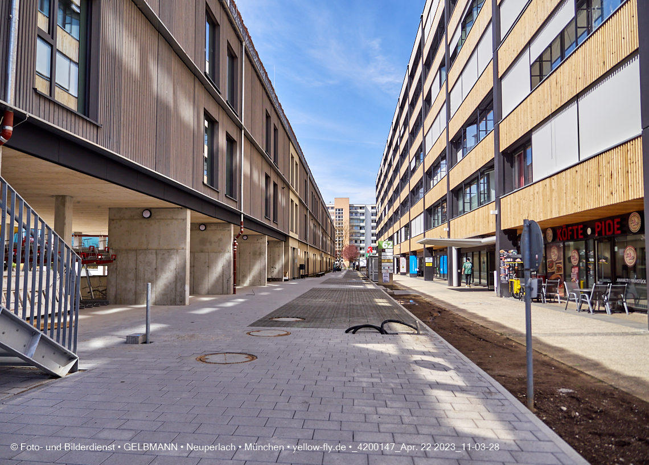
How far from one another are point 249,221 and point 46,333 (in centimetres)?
1722

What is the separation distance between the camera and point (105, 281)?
18203mm

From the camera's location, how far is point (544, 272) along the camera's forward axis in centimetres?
1920

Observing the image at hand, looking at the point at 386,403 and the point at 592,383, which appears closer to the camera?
the point at 386,403

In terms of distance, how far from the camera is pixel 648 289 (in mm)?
9867

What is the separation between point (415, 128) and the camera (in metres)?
45.5

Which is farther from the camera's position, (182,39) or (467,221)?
(467,221)

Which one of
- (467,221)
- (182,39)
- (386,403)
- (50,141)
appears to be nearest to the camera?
(386,403)

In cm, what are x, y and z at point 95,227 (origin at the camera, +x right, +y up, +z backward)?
(-1365, 29, -2667)

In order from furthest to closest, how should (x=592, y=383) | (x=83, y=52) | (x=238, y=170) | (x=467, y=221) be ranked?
(x=467, y=221), (x=238, y=170), (x=83, y=52), (x=592, y=383)

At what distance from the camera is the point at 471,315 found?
13141 mm

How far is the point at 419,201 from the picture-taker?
41.8 m

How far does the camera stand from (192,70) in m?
15.3

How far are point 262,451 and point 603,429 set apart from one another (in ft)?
10.2

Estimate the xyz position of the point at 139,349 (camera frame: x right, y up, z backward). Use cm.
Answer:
(-305, -193, -737)

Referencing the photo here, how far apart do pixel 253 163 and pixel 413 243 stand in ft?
85.2

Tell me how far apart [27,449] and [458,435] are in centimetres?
343

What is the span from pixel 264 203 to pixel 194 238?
678 centimetres

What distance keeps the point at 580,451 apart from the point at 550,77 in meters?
15.7

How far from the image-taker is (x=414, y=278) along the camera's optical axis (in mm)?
42906

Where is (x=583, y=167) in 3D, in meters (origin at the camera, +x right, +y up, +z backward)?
(7.93, 1.98, -13.73)

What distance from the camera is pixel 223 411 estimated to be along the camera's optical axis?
4.34 metres

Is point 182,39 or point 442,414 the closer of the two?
point 442,414
